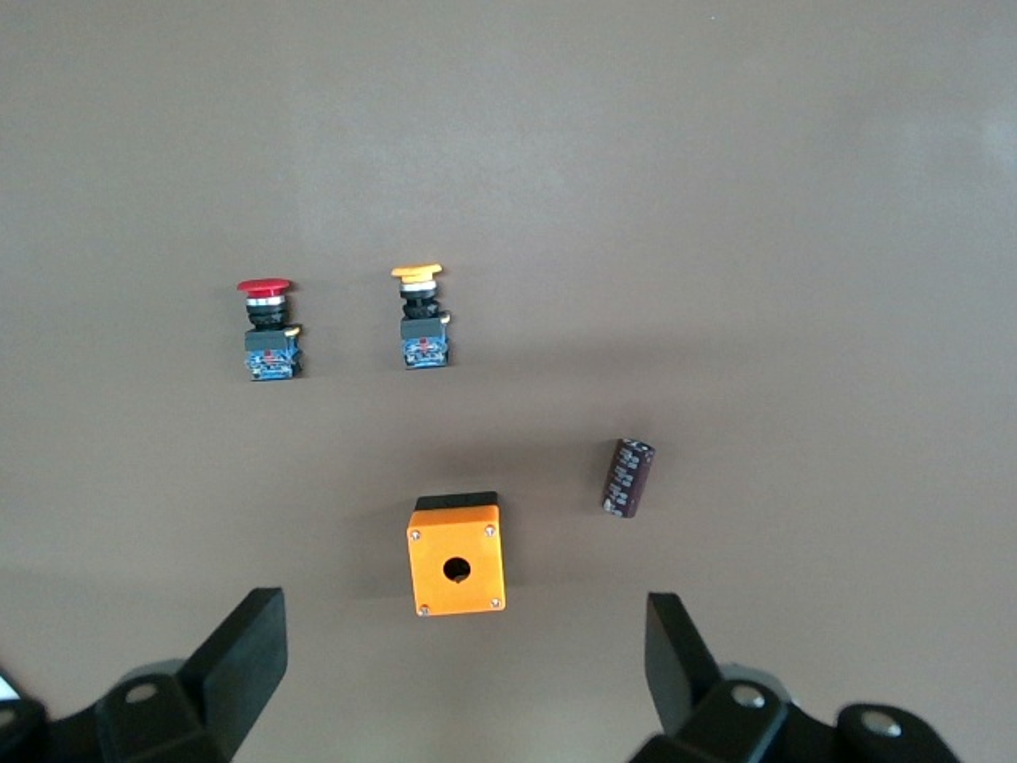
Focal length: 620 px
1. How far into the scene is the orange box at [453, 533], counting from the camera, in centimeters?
48.1 cm
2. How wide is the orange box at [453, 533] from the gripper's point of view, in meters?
0.071 m
